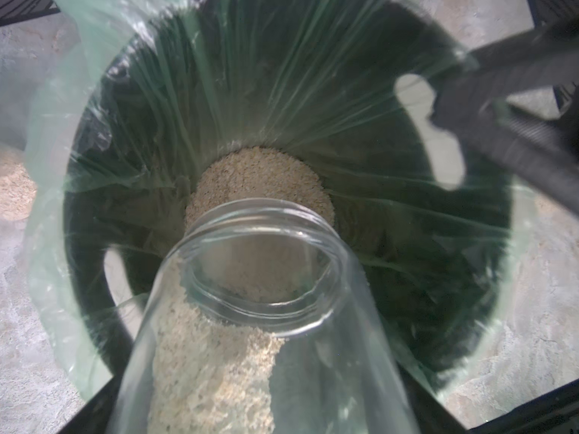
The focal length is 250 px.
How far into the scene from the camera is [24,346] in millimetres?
283

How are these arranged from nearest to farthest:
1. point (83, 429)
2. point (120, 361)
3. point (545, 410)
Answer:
point (83, 429) < point (120, 361) < point (545, 410)

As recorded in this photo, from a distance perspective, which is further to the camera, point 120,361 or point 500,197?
point 500,197

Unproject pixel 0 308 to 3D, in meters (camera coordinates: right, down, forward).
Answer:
(-0.373, 0.110, 0.278)

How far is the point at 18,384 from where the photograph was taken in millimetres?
280

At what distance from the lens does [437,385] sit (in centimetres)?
12.8

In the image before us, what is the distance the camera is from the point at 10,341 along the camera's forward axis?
279mm

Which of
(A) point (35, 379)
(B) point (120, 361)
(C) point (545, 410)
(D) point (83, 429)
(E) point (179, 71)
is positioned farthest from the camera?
(C) point (545, 410)

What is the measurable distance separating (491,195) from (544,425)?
500mm

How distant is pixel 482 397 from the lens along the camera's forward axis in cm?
42.0

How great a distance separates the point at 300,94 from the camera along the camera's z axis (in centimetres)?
18.7

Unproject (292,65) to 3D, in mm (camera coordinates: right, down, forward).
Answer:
(1, -88, 162)

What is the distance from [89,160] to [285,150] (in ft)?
0.672

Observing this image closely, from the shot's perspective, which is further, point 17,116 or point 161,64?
point 17,116

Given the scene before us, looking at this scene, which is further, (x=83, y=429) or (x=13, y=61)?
(x=13, y=61)

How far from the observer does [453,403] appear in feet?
1.341

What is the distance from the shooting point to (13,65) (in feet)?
0.965

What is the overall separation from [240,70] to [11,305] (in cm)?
40.0

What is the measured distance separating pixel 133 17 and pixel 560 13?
67.9cm

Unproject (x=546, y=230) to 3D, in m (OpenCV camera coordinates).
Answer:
(0.401, 0.021, 0.458)

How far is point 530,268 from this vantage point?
1.475 ft

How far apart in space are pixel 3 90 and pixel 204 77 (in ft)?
1.167

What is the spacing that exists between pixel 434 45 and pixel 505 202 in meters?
0.082
